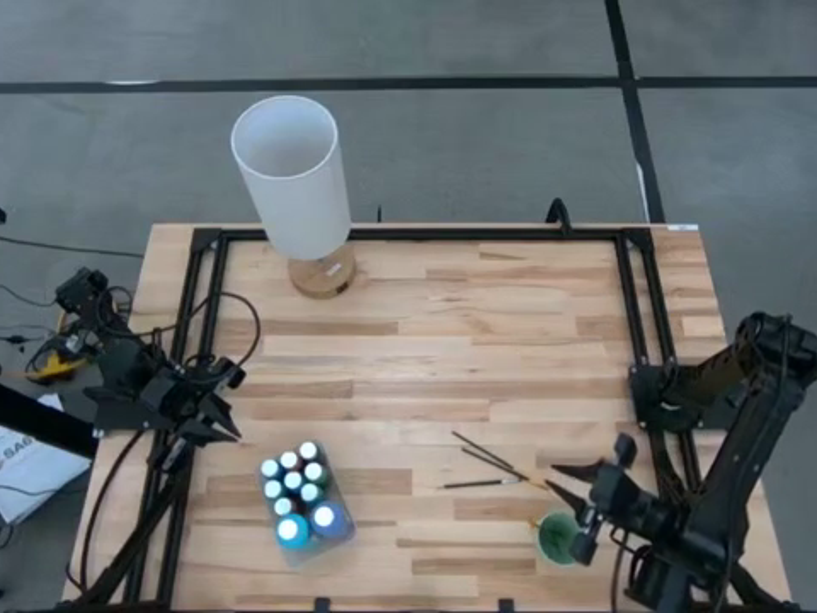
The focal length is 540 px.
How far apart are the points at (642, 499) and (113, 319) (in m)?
0.847
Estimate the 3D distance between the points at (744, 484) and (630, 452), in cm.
15.7
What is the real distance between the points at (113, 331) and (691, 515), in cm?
87.3
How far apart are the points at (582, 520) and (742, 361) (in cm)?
28.7
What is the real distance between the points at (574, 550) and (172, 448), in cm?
56.5
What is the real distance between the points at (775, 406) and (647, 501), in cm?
19.5
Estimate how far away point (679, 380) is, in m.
0.883
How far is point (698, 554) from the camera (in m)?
0.604
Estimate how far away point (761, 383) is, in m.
0.607
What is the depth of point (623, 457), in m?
0.737
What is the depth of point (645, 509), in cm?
68.9
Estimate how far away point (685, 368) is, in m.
0.888
